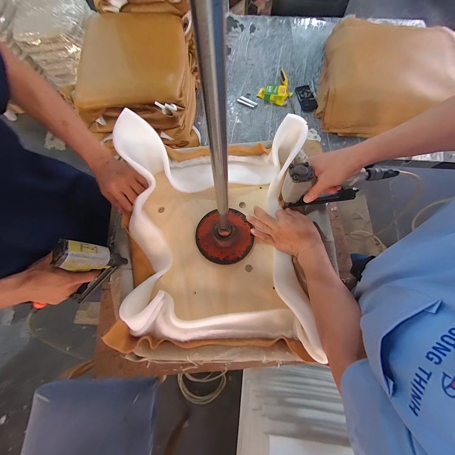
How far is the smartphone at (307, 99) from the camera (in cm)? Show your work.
Opposite edges: (301, 86), (311, 112)
Real span parallel to the image plane: about 15.6 cm
Span in pixels = sqrt((311 - 301)^2 + (112 - 86)^2) = 28 px
Focal length: about 200 px
Depth = focal length * real span / span in pixels = 200 * 15.6 / 28 = 111.4 cm
